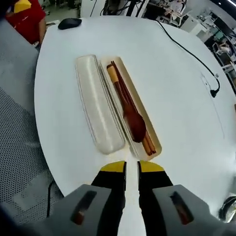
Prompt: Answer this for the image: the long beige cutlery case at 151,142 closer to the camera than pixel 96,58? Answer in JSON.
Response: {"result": true}

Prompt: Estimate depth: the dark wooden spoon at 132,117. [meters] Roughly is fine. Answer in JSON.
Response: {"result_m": 0.19}

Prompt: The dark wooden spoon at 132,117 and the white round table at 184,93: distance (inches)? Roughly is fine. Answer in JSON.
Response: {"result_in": 8}

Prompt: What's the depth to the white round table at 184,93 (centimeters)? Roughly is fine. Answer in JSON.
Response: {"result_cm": 26}

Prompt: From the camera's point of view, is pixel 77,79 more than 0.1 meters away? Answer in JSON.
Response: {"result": true}

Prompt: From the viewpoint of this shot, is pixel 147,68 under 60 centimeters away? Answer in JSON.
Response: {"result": true}

